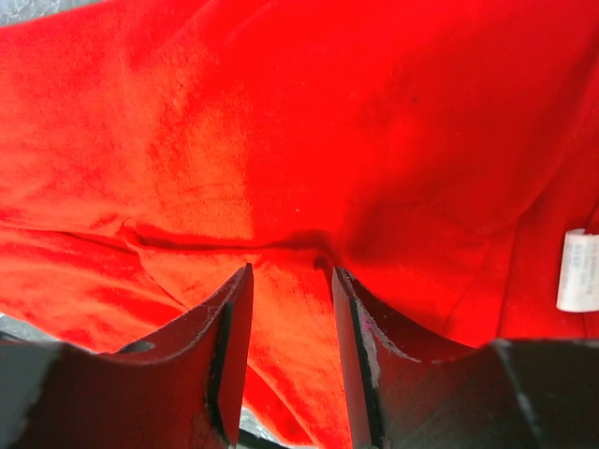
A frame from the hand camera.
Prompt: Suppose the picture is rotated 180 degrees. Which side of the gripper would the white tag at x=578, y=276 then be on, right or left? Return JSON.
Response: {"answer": "left"}

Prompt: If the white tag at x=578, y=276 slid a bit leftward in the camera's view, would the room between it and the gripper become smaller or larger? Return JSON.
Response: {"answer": "smaller"}

